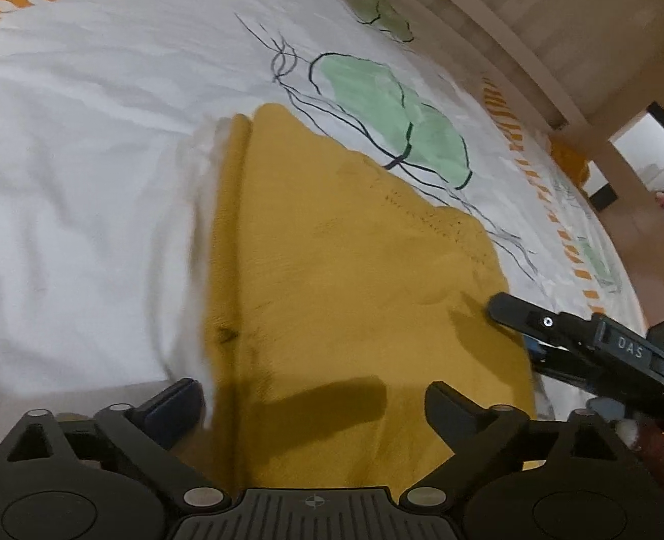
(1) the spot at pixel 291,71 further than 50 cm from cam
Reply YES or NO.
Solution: NO
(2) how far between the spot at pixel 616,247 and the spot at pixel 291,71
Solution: 114.8 cm
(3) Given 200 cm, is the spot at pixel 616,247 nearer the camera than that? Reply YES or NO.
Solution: YES
